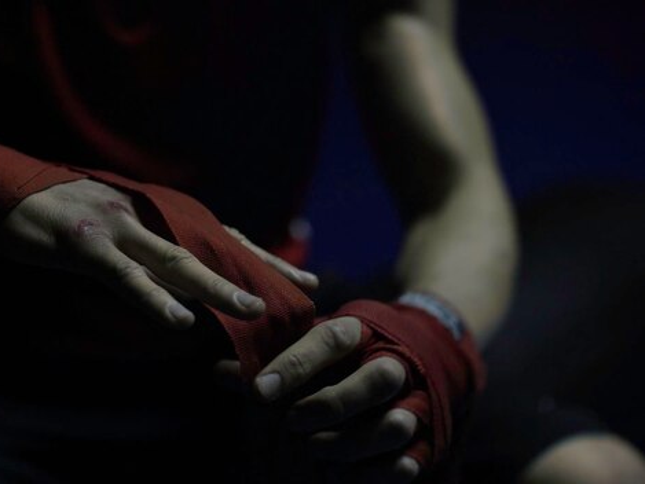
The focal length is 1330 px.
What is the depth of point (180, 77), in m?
0.881
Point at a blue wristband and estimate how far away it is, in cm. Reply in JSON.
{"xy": [436, 311], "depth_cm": 83.7}
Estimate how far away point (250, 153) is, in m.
0.943
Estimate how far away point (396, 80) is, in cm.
104.0
